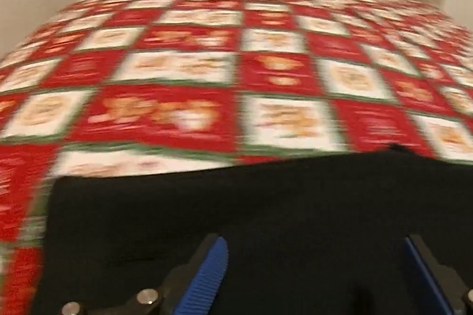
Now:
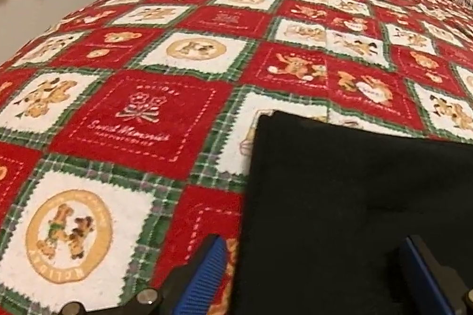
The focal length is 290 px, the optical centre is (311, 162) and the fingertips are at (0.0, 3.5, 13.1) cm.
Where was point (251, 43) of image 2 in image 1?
[91, 91]
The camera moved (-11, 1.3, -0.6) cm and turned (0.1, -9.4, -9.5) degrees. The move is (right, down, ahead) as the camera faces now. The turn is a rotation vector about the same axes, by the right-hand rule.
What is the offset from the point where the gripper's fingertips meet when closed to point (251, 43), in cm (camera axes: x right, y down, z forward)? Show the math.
Same point in image 1: (91, 91)
Lens distortion: too large to triangulate
Estimated depth ≈ 26.4 cm
Right of the camera ≈ -5.9 cm
Down from the camera ≈ -11.8 cm
From the fingertips = (right, down, depth) − fingertips = (-5.9, -11.8, 26.4) − (0.0, 3.5, 13.1) = (-5.9, -15.3, 13.3) cm
Between the fingers? no
